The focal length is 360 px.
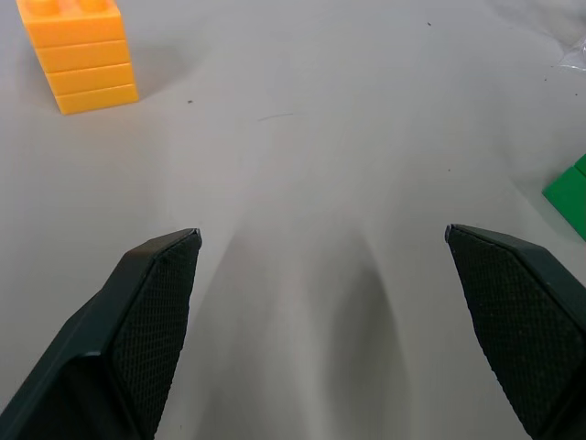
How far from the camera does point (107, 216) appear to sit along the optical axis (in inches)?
4.80

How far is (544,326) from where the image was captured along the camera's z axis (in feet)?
0.208

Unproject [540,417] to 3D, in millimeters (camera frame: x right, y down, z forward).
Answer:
(44, 35, 63)

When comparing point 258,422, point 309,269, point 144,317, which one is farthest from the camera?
point 309,269

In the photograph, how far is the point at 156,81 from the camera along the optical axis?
171 mm

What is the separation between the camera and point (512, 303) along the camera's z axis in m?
0.072

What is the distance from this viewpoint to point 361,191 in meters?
0.148

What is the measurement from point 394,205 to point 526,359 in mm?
84

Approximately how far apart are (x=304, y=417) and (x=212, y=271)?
0.166 feet

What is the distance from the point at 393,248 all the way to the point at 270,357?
0.059 metres

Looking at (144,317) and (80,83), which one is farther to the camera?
(80,83)

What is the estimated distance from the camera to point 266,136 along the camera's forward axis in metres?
0.160

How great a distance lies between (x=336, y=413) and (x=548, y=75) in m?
0.250

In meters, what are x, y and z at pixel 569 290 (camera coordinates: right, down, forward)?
(0.048, 0.012, 0.063)

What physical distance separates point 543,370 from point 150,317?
0.235 feet

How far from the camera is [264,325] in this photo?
0.109 m

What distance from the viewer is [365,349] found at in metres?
0.109

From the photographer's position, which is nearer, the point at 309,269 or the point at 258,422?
the point at 258,422

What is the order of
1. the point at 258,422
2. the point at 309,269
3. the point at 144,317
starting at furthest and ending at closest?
the point at 309,269, the point at 258,422, the point at 144,317

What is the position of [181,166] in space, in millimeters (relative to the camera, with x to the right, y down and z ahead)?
(-44, -21, 141)

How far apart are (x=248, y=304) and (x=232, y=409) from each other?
29 mm

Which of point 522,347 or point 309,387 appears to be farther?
point 309,387

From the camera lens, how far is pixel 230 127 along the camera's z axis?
0.159 meters
